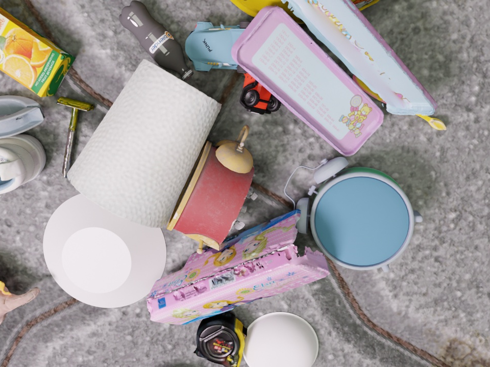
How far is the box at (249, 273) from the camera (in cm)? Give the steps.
Edge pixels: (151, 320), (321, 252)
Actual size ≈ 23.2 cm
Apparent size = √((321 − 151)² + (320 − 252)²) = 183 px
Focal length ≈ 470 px
Depth = focal length × actual size ÷ apparent size = 470 × 23.2 ÷ 183 = 59.6 cm
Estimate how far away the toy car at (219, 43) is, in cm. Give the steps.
Edge pixels: (195, 69), (248, 22)
Actual size ≈ 8.3 cm
Apparent size = √((248 − 195)² + (69 − 22)²) = 71 px
Depth = focal length × actual size ÷ apparent size = 470 × 8.3 ÷ 71 = 54.9 cm
